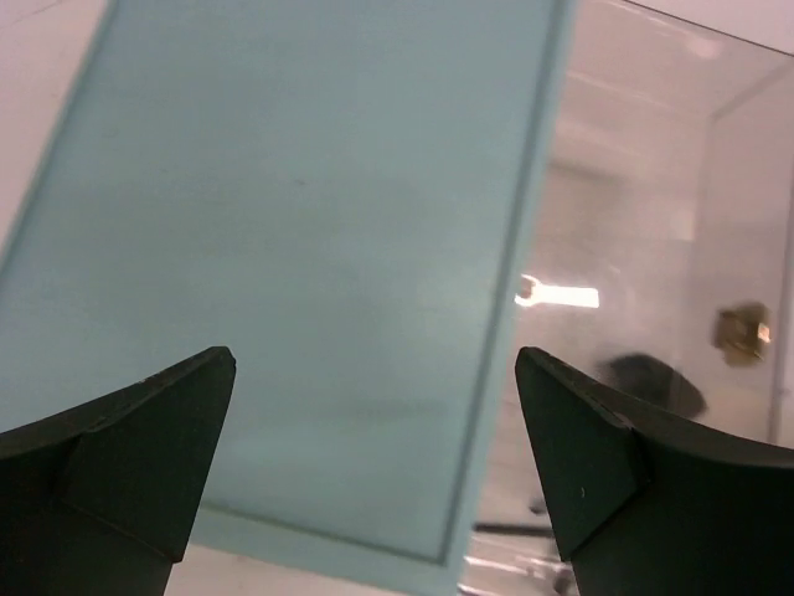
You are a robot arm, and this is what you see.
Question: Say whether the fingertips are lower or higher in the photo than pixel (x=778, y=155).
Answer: In the photo, the fingertips appear lower than pixel (x=778, y=155).

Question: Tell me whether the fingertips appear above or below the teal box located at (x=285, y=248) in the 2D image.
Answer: In the 2D image, the fingertips are below the teal box located at (x=285, y=248).

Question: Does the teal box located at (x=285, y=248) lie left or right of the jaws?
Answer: The teal box located at (x=285, y=248) is positioned to the gripper's left.

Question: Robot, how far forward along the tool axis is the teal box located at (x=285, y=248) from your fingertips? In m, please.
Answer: The forward offset of the teal box located at (x=285, y=248) from the gripper's fingertips along the gripper's pointing direction is 0.082 m.

